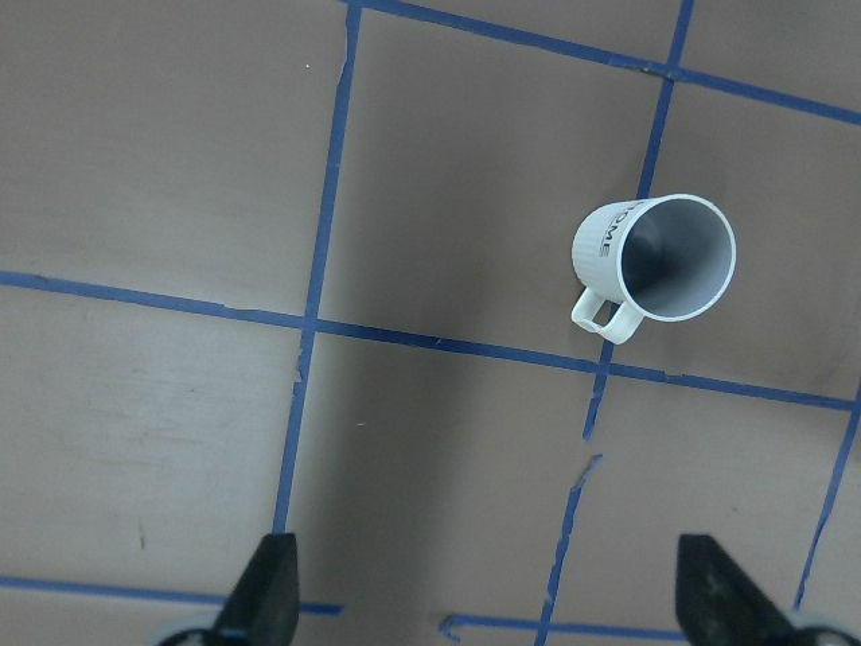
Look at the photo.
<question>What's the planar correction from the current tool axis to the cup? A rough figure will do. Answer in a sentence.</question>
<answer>Relative to where the gripper currently aims, the cup lies 17 cm right and 8 cm up.</answer>
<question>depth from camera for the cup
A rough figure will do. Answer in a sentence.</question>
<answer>From where the picture was taken, the cup is about 50 cm away.</answer>
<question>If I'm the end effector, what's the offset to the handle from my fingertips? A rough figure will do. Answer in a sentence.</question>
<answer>The move that takes the tool tip to the handle, in its own frame, is 12 cm right, 3 cm up and 26 cm forward.</answer>
